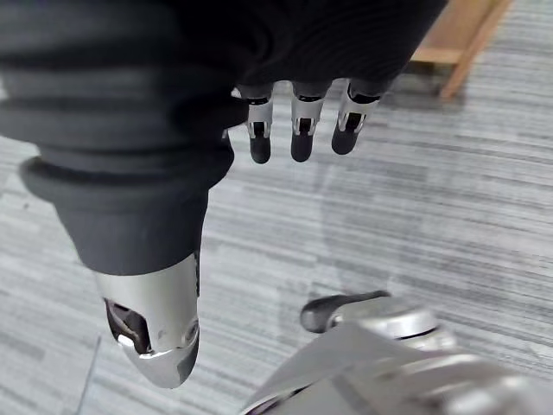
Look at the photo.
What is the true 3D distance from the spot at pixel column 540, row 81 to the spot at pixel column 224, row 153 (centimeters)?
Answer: That's roughly 81.7 centimeters.
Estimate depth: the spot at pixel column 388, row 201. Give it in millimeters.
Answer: The camera is 555 millimeters from the spot at pixel column 388, row 201.
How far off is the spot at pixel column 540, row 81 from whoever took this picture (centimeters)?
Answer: Roughly 54.5 centimeters from the viewpoint.
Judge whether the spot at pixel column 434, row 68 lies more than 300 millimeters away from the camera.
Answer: Yes.
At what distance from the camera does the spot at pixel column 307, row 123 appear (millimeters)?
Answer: It's about 171 millimeters away.
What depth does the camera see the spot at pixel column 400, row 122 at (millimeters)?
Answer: Around 585 millimeters.
